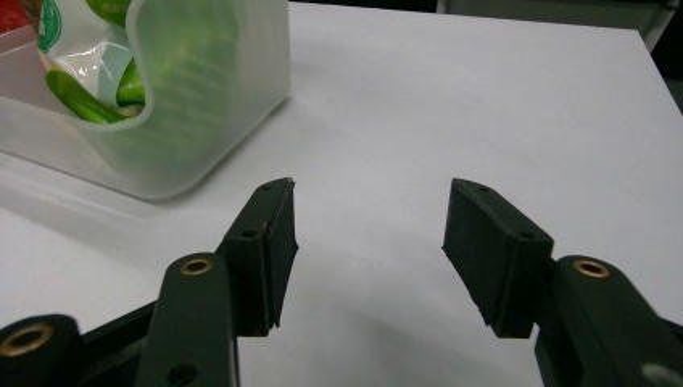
Depth to the spot at pixel x=102, y=39, please.
about 0.138 m
Judge whether the spot at pixel x=564, y=170 lies more than 0.34 m away from the camera. (Y/N)
N
the spot at pixel x=247, y=144 vs the spot at pixel x=371, y=281, which is further away
the spot at pixel x=247, y=144
